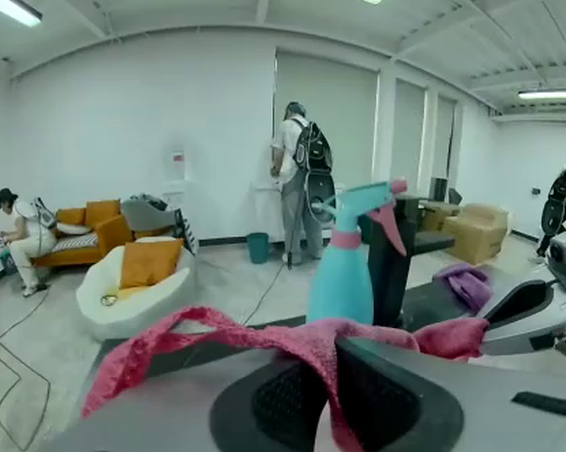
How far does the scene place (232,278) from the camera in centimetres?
203.0

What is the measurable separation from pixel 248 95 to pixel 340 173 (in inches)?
67.14

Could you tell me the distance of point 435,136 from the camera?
317.7 centimetres

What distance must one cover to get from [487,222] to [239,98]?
368.0 cm

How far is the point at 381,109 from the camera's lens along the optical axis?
2.790 meters

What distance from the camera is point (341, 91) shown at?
2.726 metres

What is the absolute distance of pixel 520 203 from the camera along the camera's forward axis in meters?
2.680

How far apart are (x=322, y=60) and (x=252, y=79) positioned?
1.090 m

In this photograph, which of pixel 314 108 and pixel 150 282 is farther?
pixel 314 108

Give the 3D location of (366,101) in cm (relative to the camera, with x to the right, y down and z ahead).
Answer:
(122.5, -202.2, 281.0)

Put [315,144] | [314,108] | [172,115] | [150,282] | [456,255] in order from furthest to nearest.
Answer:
[314,108], [172,115], [456,255], [315,144], [150,282]

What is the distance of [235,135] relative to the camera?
8.559 ft

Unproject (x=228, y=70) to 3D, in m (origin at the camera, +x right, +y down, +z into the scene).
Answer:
(-0.790, -1.994, 2.364)

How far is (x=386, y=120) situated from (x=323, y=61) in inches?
52.23

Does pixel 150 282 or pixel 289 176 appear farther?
pixel 289 176

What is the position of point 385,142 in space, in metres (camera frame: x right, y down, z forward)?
(1.581, -1.386, 2.895)

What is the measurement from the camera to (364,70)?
2.659 meters

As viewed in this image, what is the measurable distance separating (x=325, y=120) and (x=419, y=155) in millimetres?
1964

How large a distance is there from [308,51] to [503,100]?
4398 mm

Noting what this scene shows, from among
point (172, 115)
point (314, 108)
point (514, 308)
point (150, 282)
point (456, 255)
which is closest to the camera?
point (514, 308)

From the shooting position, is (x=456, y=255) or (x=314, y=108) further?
(x=314, y=108)

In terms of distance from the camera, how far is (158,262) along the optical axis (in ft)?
4.975

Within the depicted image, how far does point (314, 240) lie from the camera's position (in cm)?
228.2
